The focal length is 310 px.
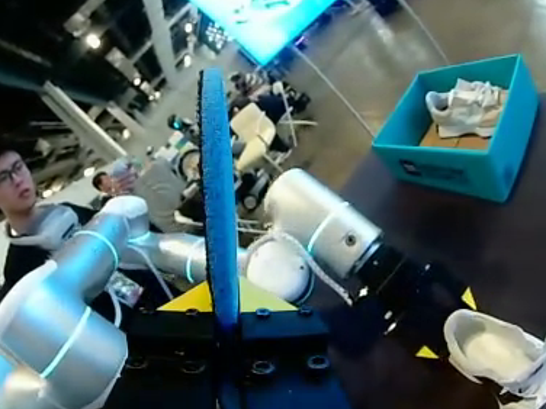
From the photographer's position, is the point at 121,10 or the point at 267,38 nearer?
the point at 267,38

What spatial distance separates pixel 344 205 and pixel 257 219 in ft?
9.872

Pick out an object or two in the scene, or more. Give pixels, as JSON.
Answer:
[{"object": "insole", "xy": [219, 180]}]

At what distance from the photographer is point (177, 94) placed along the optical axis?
21.252ft

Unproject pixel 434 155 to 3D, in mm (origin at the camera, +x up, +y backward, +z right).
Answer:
(90, -572, 342)

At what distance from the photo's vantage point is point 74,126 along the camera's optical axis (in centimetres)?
492.5

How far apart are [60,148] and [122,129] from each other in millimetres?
1590

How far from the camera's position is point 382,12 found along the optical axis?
493.9 cm

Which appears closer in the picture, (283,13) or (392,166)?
(392,166)

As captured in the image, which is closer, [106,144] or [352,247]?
[352,247]

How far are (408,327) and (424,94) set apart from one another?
0.692 meters

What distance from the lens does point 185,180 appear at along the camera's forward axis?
3183 mm

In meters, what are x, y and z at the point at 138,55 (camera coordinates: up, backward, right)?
(3.477, -6.066, -3.108)

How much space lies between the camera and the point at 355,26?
18.885 feet

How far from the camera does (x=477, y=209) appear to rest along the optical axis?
0.545m

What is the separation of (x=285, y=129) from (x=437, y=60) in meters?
2.264

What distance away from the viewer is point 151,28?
5.534 m

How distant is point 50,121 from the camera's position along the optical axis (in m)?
4.941
